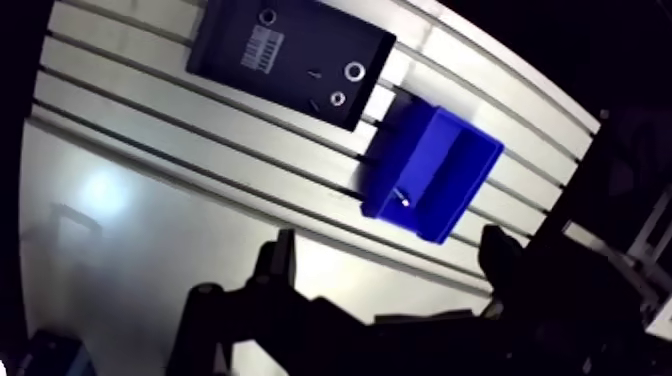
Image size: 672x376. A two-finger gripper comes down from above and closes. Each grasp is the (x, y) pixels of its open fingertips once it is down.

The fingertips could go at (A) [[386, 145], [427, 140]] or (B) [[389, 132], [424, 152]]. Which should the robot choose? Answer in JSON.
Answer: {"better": "B", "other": "off_balance"}

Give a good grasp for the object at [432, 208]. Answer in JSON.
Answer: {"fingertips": [[385, 140], [420, 158]]}

